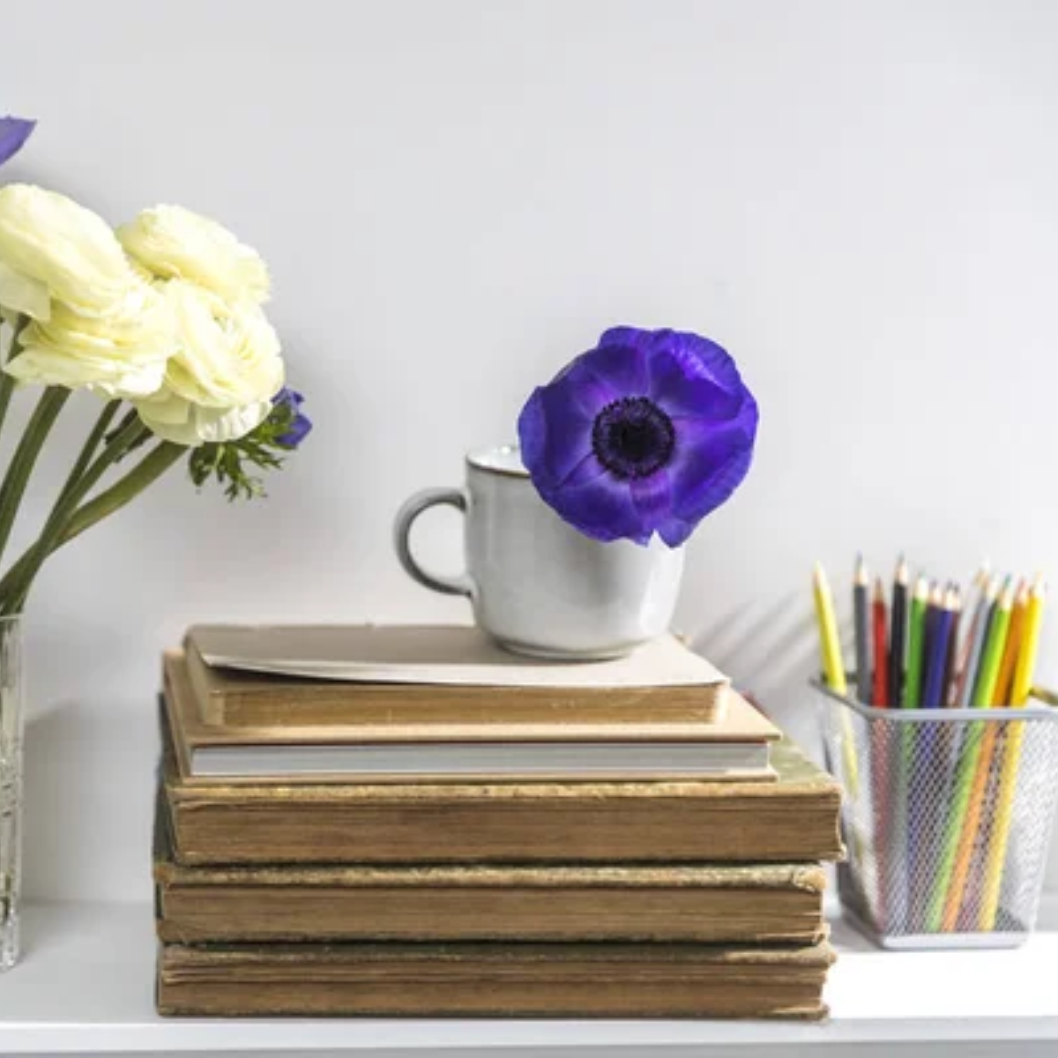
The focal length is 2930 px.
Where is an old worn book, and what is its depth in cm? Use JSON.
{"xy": [488, 982], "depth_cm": 115.1}
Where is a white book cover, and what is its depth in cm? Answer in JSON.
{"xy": [429, 657], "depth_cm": 119.0}
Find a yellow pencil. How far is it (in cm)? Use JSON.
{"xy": [1011, 763], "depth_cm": 123.6}
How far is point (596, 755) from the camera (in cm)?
114.8
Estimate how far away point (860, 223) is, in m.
1.29
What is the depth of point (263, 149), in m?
1.27
